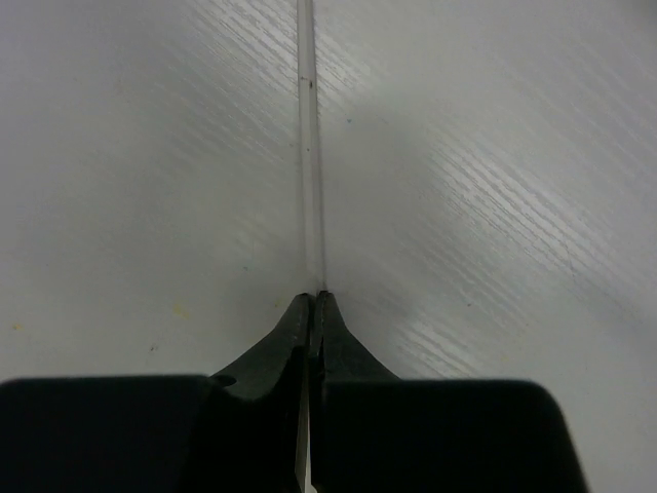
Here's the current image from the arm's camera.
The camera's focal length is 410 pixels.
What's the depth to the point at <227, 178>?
Approximately 0.141 m.
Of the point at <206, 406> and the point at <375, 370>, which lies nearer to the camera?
The point at <206, 406>.
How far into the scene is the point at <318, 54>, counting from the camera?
Approximately 0.129 m.
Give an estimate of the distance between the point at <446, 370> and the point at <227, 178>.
Approximately 0.110 m.
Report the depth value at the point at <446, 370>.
Approximately 0.159 m.
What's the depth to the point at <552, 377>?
Approximately 0.157 m.
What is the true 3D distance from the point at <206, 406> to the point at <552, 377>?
Approximately 0.162 m.
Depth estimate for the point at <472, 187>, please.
Approximately 0.138 m.
